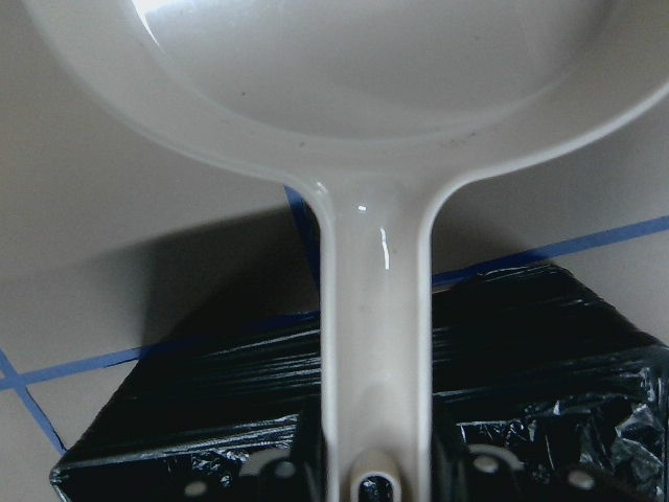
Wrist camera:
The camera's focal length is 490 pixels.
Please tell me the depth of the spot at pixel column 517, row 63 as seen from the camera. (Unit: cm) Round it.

19 centimeters.

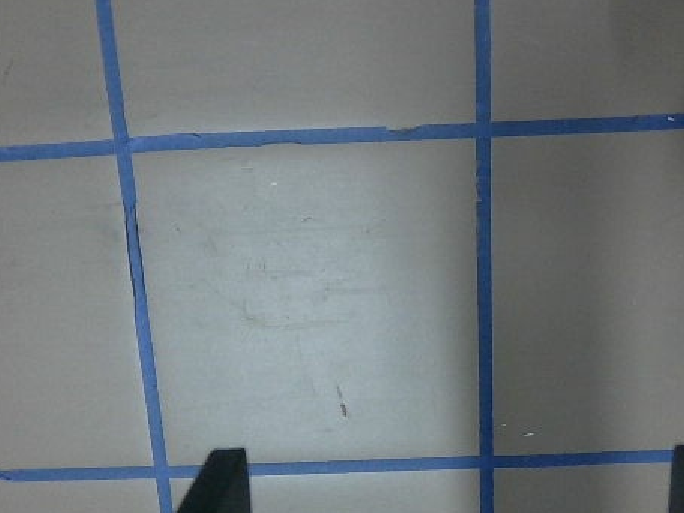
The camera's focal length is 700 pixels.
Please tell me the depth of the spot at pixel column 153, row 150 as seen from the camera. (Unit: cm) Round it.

48 centimeters.

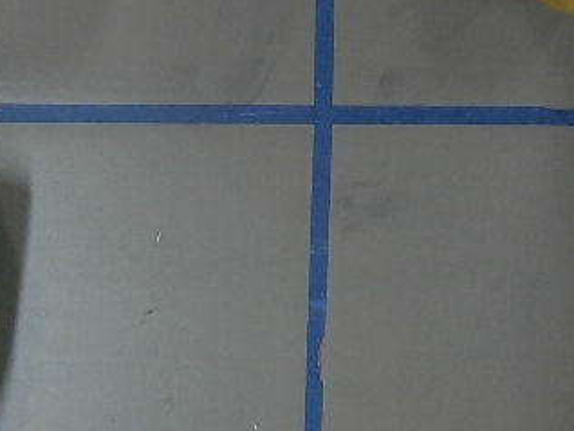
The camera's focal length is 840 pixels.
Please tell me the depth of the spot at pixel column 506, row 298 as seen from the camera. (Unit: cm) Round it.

46 centimeters.

